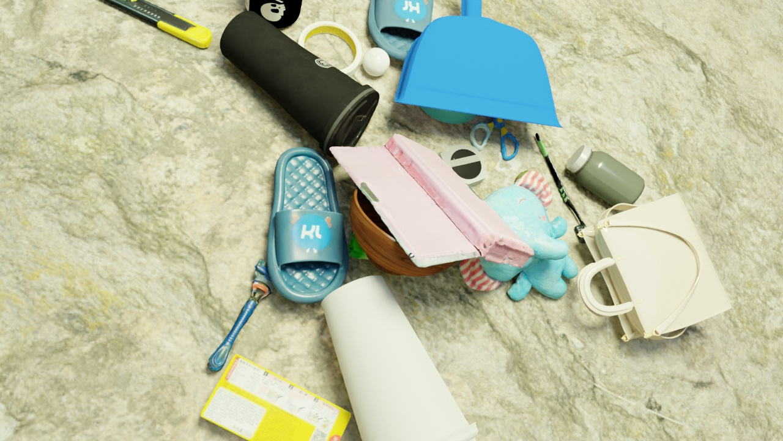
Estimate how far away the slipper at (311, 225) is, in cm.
70.1
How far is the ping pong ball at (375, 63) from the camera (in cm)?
82.5
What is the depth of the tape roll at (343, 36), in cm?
82.3
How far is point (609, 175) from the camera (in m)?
0.823
